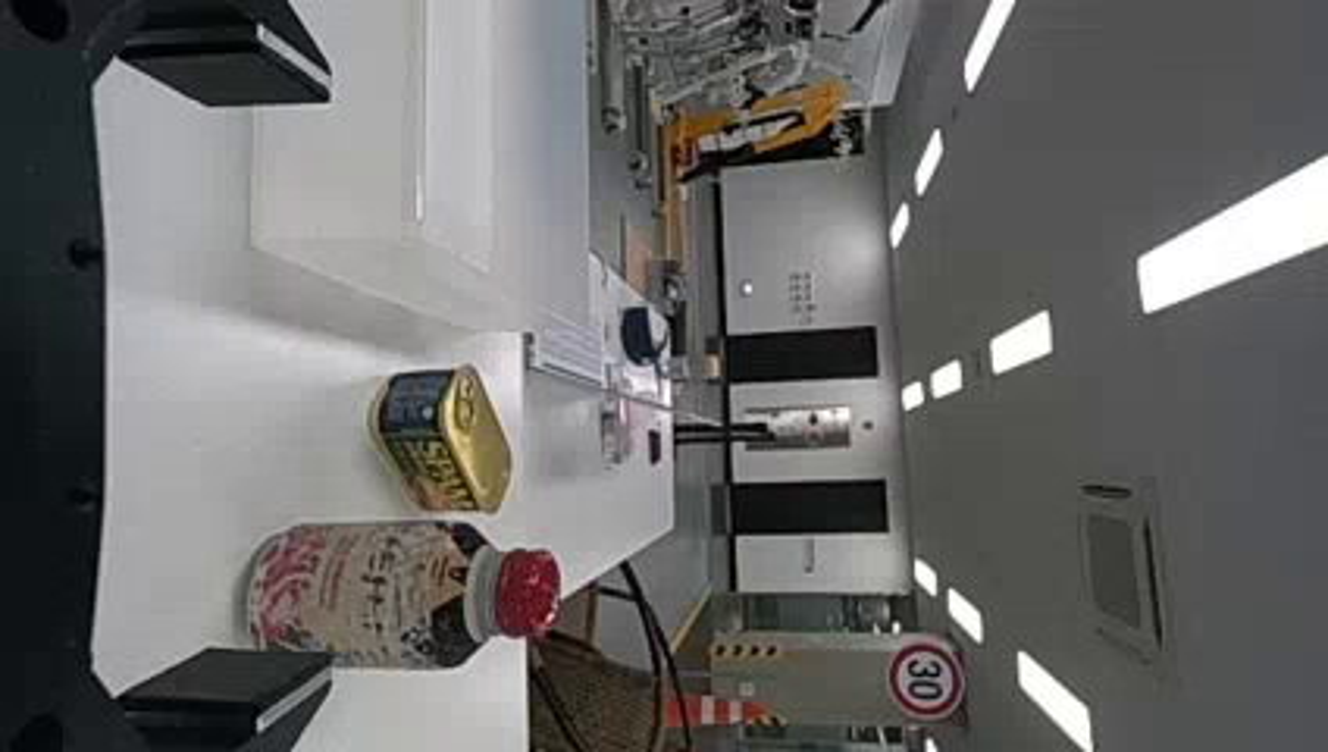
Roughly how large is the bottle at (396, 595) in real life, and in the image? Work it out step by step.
True span ≈ 13.4 cm
Opposite edges: (249, 595), (559, 595)
Apparent span = 559 − 249 = 310 px
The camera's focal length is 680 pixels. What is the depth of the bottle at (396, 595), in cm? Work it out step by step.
Distance = focal length × true span / apparent span = 680 × 13.4 / 310 = 29.4 cm
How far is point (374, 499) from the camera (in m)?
0.397
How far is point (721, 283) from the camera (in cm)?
850.9
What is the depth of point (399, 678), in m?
0.412
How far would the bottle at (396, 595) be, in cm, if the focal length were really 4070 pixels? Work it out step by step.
Distance = focal length × true span / apparent span = 4070 × 13.4 / 310 = 175.9 cm
